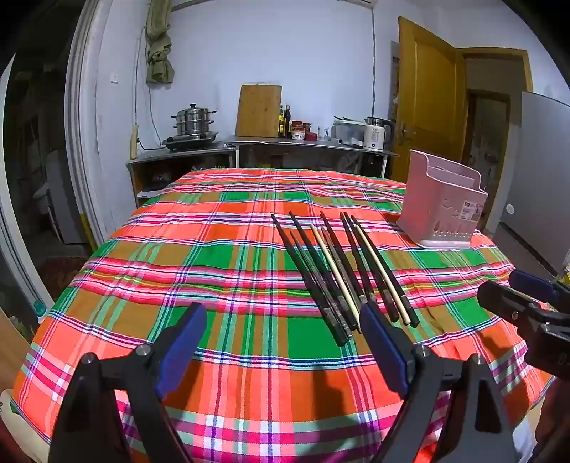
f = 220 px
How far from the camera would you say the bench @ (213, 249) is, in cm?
Looks like 26.6 centimetres.

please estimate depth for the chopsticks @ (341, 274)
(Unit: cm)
Somewhere near 23.6 centimetres.

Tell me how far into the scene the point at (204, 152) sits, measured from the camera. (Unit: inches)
I'd say 44.2 inches.

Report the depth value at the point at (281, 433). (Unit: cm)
Approximately 9.8 centimetres.

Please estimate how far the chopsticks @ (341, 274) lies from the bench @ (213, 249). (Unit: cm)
Estimated: 15.7 centimetres.

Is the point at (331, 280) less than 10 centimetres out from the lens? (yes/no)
No

